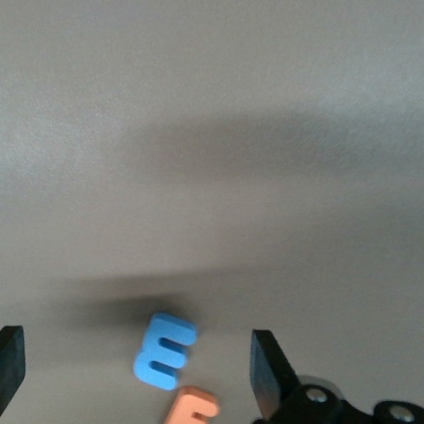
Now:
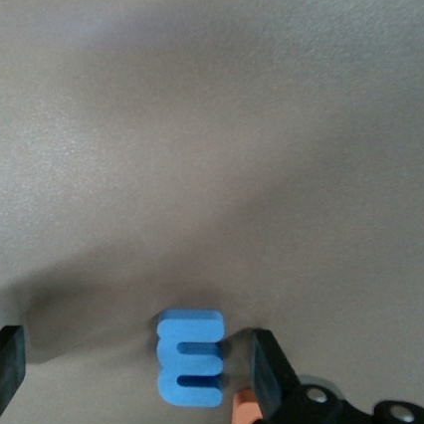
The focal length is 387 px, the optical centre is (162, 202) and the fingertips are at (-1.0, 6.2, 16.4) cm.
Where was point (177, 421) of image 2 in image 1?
[137, 393]
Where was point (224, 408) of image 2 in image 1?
[171, 394]
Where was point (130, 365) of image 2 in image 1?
[120, 338]
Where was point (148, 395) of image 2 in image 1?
[124, 367]
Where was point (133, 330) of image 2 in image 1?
[131, 318]
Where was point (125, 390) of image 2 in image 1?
[109, 357]
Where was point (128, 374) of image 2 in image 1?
[116, 345]
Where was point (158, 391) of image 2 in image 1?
[133, 366]
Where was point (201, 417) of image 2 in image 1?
[154, 395]
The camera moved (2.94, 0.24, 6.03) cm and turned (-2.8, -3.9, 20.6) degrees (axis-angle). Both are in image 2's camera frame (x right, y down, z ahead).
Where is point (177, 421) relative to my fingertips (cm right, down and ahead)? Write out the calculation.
Match in image 1: (137, 393)
Lens distortion: small
Without the rotation = (137, 393) rotated by (2.8, 3.9, -20.6) degrees = (227, 363)
Parallax in y = 363 - 421 = -58 px
Pixels from centre = 363 - 202 = 161 px
Depth = (focal length × move down - pixels from centre × move ahead) / parallax = (387 × 0.24 - 161 × 6.03) / (-58) = (92.88 - 970.83) / (-58) = -877.95 / (-58) = 15.1 cm
Right of the camera = (x - centre x) × depth / focal length = (177 - 162) × 15.1 / 387 = 0.6 cm
Down from the camera = (y - centre y) × depth / focal length = (421 - 202) × 15.1 / 387 = 8.5 cm
Offset = (right, down, depth) - fingertips = (0.6, 8.5, 15.1) - (-1.0, 6.2, 16.4) = (1.6, 2.3, -1.3) cm
Between the fingers? no
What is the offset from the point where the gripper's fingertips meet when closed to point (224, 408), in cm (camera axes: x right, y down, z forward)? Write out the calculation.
Match in image 1: (171, 394)
Lens distortion: small
Without the rotation = (171, 394) rotated by (2.8, 3.9, -20.6) degrees = (259, 353)
Parallax in y = 353 - 408 = -55 px
Pixels from centre = 353 - 202 = 151 px
Depth = (focal length × move down - pixels from centre × move ahead) / parallax = (387 × 0.24 - 151 × 6.03) / (-55) = (92.88 - 910.53) / (-55) = -817.65 / (-55) = 14.9 cm
Right of the camera = (x - centre x) × depth / focal length = (224 - 162) × 14.9 / 387 = 2.4 cm
Down from the camera = (y - centre y) × depth / focal length = (408 - 202) × 14.9 / 387 = 7.9 cm
Offset = (right, down, depth) - fingertips = (2.4, 7.9, 14.9) - (-1.0, 6.2, 16.4) = (3.4, 1.7, -1.5) cm
Between the fingers? maybe
